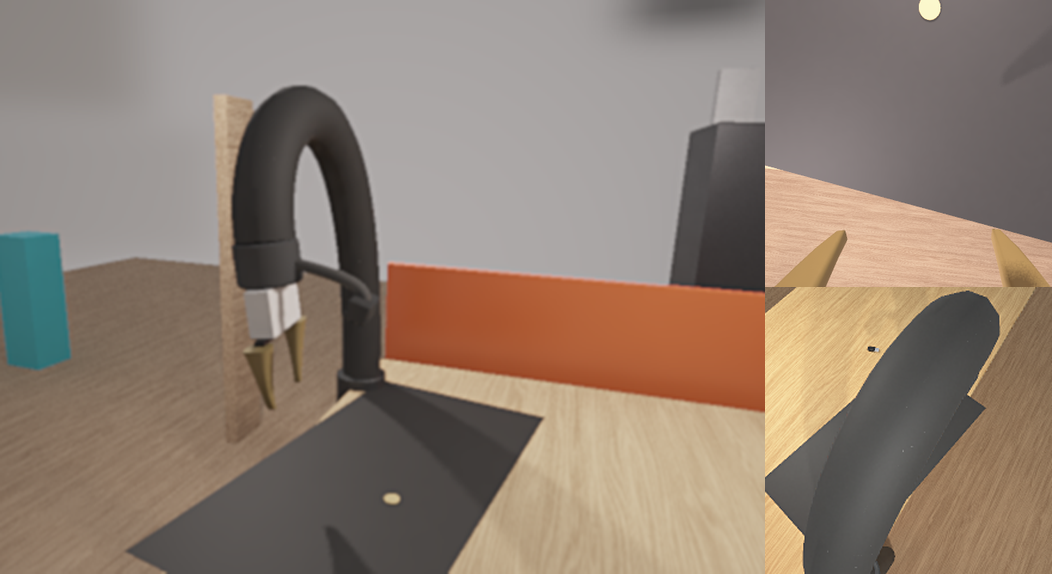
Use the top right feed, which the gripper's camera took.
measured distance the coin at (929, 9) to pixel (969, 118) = 0.10 meters
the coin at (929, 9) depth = 0.19 meters
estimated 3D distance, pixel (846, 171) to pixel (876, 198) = 0.90 meters
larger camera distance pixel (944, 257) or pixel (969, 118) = Pixel (944, 257)
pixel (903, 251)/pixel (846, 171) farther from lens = Pixel (903, 251)
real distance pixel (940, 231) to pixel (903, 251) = 0.23 meters
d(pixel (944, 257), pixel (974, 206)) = 1.08 meters
